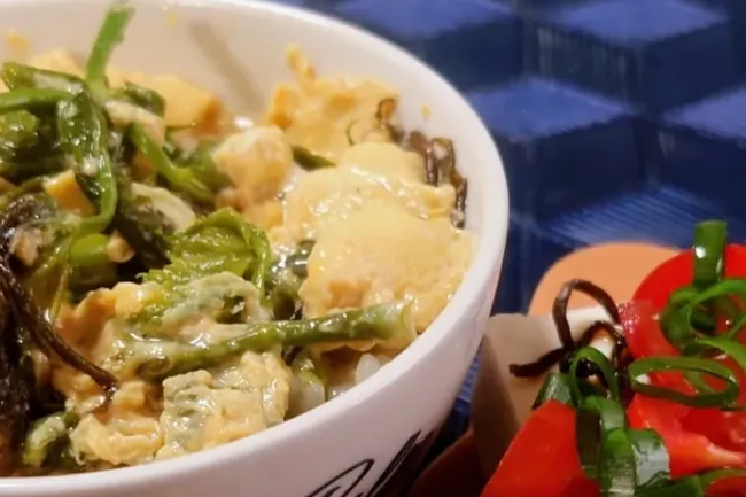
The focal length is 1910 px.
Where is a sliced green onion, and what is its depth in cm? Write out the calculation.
Pixel: (685, 370)
Endpoints: (628, 371), (739, 388)
Span in pixels = sqrt((739 - 628)^2 + (388 - 371)^2) = 112 px
Real span ≈ 1.7 cm
Distance = focal length * real span / span in pixels = 1910 * 1.7 / 112 = 29.0 cm
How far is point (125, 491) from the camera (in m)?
0.247
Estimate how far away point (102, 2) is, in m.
0.338
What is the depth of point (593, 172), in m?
0.426
